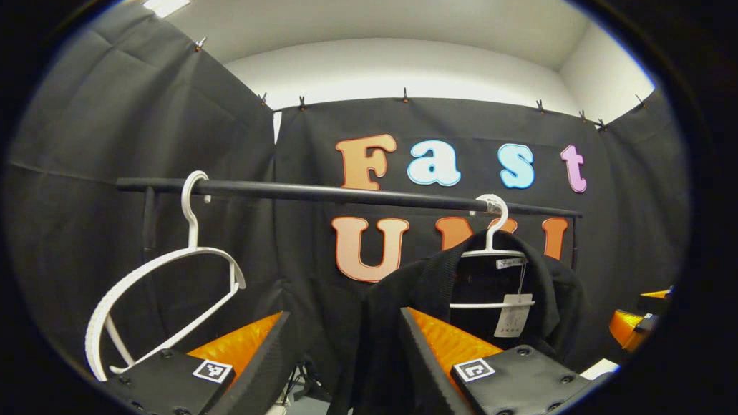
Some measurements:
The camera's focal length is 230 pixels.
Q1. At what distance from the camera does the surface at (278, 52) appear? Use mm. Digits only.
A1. 1744

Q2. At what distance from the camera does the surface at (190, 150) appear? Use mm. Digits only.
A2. 532

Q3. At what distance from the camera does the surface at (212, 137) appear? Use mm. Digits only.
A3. 639

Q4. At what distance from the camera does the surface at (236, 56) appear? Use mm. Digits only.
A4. 1796

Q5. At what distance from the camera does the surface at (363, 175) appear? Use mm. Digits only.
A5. 964

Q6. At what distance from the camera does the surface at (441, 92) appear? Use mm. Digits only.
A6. 1087

